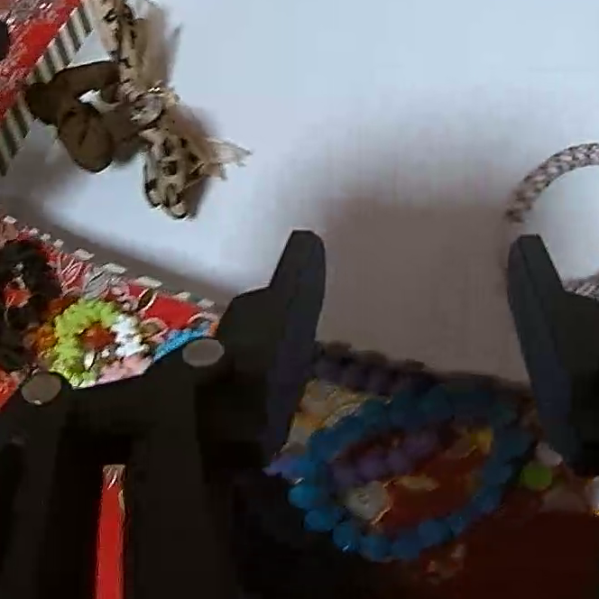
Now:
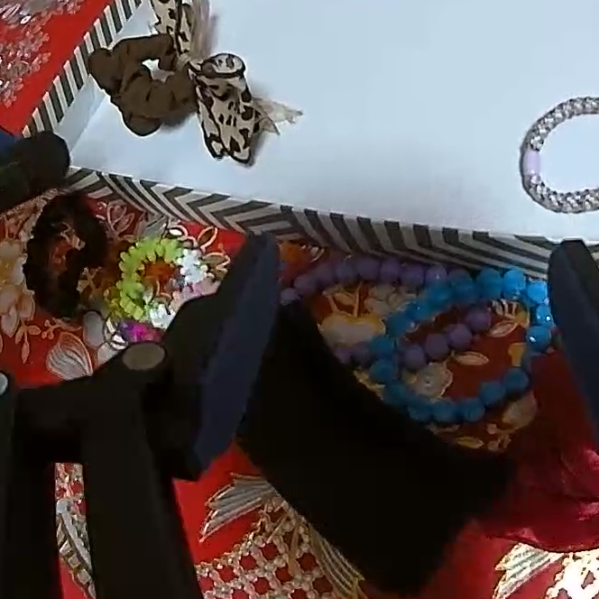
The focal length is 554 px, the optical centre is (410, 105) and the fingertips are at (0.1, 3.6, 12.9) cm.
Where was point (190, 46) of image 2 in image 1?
[134, 73]
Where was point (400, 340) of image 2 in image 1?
[324, 463]
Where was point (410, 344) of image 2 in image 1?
[338, 466]
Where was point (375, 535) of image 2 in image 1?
out of view
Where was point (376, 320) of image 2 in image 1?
[313, 422]
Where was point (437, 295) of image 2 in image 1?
[374, 411]
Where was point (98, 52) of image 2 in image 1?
[36, 87]
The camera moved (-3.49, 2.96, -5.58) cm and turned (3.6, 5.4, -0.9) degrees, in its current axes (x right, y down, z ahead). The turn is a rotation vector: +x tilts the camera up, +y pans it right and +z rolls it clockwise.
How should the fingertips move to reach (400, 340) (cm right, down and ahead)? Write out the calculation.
Same point in image 1: (324, 463)
Lens distortion: too large to triangulate
Depth by eye ≈ 18.5 cm
Right of the camera ≈ -0.4 cm
Down from the camera ≈ 8.4 cm
From the fingertips = (right, down, depth) - fingertips = (-0.4, 8.4, 18.5) - (0.1, 3.6, 12.9) = (-0.5, 4.8, 5.6) cm
Between the fingers? no
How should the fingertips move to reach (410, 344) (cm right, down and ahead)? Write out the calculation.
Same point in image 1: (338, 466)
Lens distortion: too large to triangulate
Depth by eye ≈ 18.8 cm
Right of the camera ≈ 0.0 cm
Down from the camera ≈ 8.7 cm
From the fingertips = (right, down, depth) - fingertips = (0.0, 8.7, 18.8) - (0.1, 3.6, 12.9) = (-0.1, 5.1, 5.9) cm
Between the fingers? no
